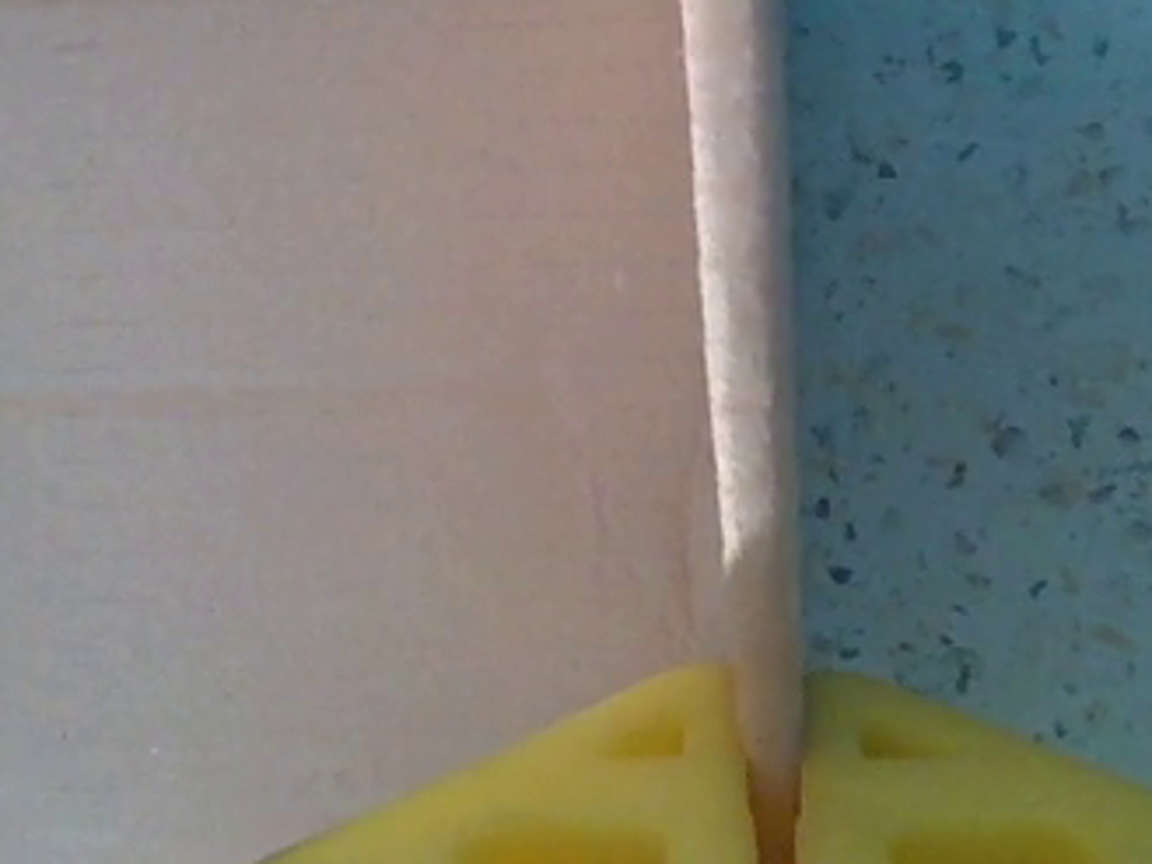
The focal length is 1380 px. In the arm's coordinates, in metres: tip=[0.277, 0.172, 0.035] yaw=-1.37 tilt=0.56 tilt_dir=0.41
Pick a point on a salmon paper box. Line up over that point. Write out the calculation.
Salmon paper box: pixel (159, 295)
Spot straight below the gripper: (814, 664)
Gap right in the image: about -0.058 m
Gap up in the image: about 0.033 m
Image right, in the arm's axes = (cos(yaw), sin(yaw)) = (cos(-1.37), sin(-1.37)) = (0.199, -0.980)
Image up, in the arm's axes = (-sin(yaw), cos(yaw)) = (0.980, 0.199)
Move = gap right * image right + gap up * image up = -0.058 * (0.199, -0.980) + 0.033 * (0.980, 0.199) = (0.021, 0.063) m
New position = tip + move = (0.277, 0.172) + (0.021, 0.063) = (0.298, 0.235) m
Distance to move = sqrt(0.021^2 + 0.063^2) = 0.066 m
Lined up to begin with (within 0.02 m)? 0.066 >= 0.02, so no
